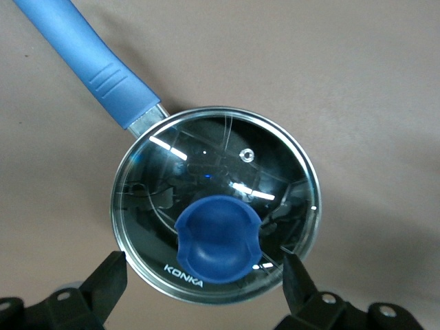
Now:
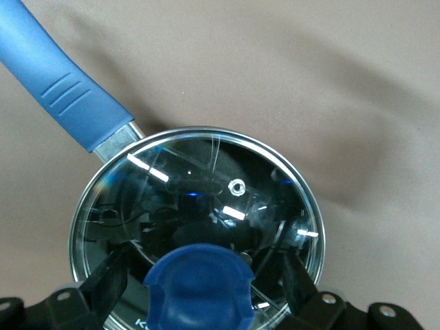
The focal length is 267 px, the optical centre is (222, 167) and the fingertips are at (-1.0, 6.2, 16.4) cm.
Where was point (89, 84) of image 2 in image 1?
[126, 72]
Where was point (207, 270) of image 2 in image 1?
[223, 217]
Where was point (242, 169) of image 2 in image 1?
[251, 142]
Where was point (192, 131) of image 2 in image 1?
[209, 110]
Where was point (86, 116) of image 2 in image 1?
[123, 98]
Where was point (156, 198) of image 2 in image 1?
[177, 174]
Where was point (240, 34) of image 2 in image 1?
[248, 26]
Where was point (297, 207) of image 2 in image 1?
[297, 175]
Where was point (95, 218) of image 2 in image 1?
[126, 191]
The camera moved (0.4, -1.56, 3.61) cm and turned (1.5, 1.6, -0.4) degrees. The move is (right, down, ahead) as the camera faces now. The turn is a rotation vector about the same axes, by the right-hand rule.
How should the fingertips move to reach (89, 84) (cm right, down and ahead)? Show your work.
Same point in image 1: (126, 72)
Lens distortion: small
Corrected for the turn = (126, 72) rotated by (-1.5, -1.6, 0.4) degrees = (119, 78)
Disparity in x = 119 - 89 = 30 px
Pixels from centre = 119 - 222 = -103 px
Depth = (focal length × move right - pixels from centre × move ahead) / disparity = (267 × 0.4 - (-103) × 3.61) / 30 = (106.8 - (-371.83)) / 30 = 478.63 / 30 = 16.0 cm
Right of the camera = (x - centre x) × depth / focal length = (89 - 222) × 16.0 / 267 = -8.0 cm
Down from the camera = (y - centre y) × depth / focal length = (84 - 167) × 16.0 / 267 = -5.0 cm
From the fingertips = (right, down, depth) - fingertips = (-8.0, -5.0, 16.0) - (-1.0, 6.2, 16.4) = (-7.0, -11.2, -0.4) cm
If I closed now, would that point be between the fingertips? no
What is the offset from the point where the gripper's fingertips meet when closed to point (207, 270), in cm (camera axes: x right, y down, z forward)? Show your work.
Same point in image 1: (223, 217)
Lens distortion: small
Corrected for the turn = (223, 217) rotated by (-1.5, -1.6, 0.4) degrees = (215, 224)
Disparity in y = 224 - 270 = -46 px
Pixels from centre = 224 - 167 = 57 px
Depth = (focal length × move down - pixels from centre × move ahead) / disparity = (267 × (-1.56) - 57 × 3.61) / (-46) = (-416.52 - 205.77) / (-46) = -622.29 / (-46) = 13.5 cm
Right of the camera = (x - centre x) × depth / focal length = (207 - 222) × 13.5 / 267 = -0.8 cm
Down from the camera = (y - centre y) × depth / focal length = (270 - 167) × 13.5 / 267 = 5.2 cm
From the fingertips = (right, down, depth) - fingertips = (-0.8, 5.2, 13.5) - (-1.0, 6.2, 16.4) = (0.2, -1.0, -2.9) cm
If I closed now, would that point be between the fingertips? maybe
